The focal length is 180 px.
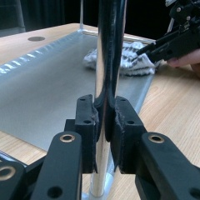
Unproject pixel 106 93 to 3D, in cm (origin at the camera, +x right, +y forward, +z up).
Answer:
(0.3, 8.8, 0.3)

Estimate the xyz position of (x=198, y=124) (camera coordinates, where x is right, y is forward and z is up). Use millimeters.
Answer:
(127, 246, -32)

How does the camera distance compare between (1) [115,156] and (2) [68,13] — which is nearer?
(1) [115,156]

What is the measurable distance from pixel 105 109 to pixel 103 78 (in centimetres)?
1.6

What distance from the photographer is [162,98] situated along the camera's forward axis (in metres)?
0.292

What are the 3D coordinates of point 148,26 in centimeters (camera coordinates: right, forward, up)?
(26.6, 102.2, 40.7)

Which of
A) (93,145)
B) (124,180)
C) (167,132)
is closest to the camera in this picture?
(93,145)

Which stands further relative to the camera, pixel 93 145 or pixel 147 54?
pixel 147 54

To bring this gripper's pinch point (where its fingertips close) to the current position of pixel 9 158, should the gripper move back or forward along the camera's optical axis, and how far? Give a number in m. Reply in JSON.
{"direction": "forward", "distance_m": 0.060}

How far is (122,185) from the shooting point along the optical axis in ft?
0.539

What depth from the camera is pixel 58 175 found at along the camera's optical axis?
53 millimetres

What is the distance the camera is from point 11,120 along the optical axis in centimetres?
22.1

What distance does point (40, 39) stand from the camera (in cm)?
51.9

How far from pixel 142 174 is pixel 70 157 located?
0.106ft

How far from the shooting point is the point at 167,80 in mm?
347

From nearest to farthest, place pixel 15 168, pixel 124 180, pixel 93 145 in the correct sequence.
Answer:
pixel 15 168 → pixel 93 145 → pixel 124 180

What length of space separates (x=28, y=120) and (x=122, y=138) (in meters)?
0.178

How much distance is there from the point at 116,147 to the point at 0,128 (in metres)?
0.176

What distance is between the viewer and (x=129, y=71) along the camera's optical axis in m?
0.349

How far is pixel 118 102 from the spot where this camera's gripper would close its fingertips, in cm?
1.6

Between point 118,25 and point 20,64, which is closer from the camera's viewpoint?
point 118,25

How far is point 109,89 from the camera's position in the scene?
0.287 ft

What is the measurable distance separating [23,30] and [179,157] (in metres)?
1.913

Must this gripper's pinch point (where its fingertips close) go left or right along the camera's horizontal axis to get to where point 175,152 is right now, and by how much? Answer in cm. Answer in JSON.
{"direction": "right", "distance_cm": 2.7}

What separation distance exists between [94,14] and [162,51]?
1.253m

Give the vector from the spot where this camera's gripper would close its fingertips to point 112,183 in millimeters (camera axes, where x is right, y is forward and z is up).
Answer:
(12, 50, -68)

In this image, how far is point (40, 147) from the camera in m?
0.191
